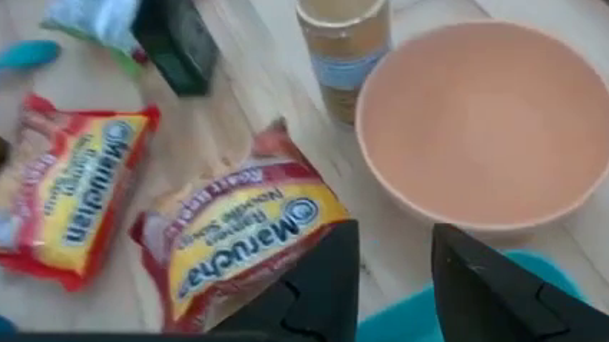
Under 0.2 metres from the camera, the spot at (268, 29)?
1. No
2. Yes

1.

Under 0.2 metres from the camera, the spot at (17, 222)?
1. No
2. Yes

1.

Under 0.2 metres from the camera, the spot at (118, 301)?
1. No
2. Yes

1.

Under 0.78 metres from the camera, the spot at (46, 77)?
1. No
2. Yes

2.

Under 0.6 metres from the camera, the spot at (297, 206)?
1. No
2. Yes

2.

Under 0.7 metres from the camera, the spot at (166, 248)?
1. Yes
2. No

1.

